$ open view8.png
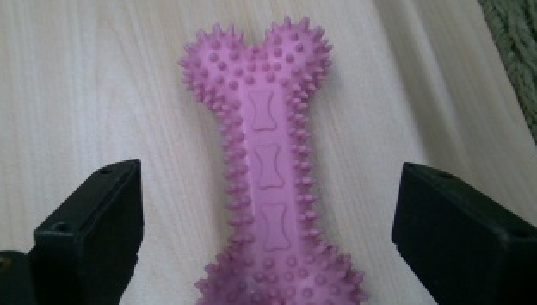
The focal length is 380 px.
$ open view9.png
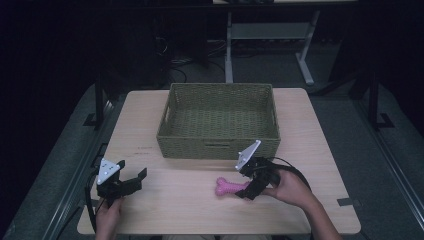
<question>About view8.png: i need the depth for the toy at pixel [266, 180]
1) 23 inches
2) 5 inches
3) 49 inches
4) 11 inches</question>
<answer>2)</answer>
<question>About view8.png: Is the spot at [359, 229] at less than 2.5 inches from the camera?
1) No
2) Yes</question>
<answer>1)</answer>
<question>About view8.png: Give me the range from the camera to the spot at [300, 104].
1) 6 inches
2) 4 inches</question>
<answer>1)</answer>
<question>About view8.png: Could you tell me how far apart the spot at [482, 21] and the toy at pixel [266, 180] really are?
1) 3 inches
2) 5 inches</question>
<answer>2)</answer>
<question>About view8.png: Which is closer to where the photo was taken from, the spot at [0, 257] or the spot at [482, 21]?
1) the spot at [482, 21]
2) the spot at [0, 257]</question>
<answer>2)</answer>
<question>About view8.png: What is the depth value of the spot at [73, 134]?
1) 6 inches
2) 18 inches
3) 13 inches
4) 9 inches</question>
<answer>1)</answer>
